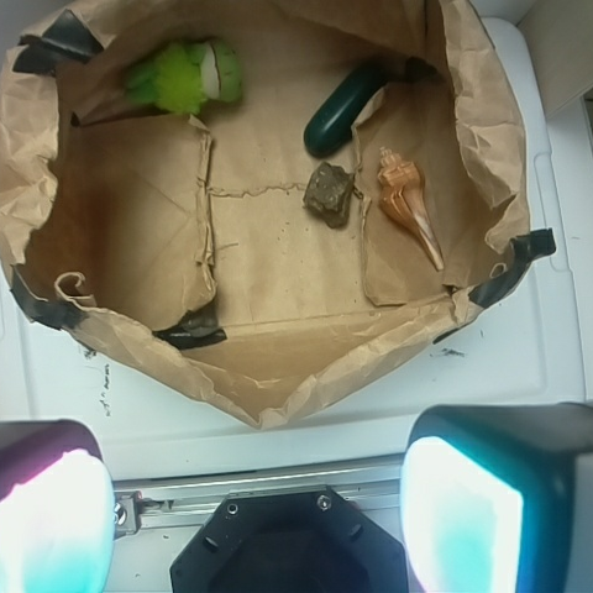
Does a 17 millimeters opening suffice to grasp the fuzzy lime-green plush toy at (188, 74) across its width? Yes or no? no
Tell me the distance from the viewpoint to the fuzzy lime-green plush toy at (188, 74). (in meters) 0.24
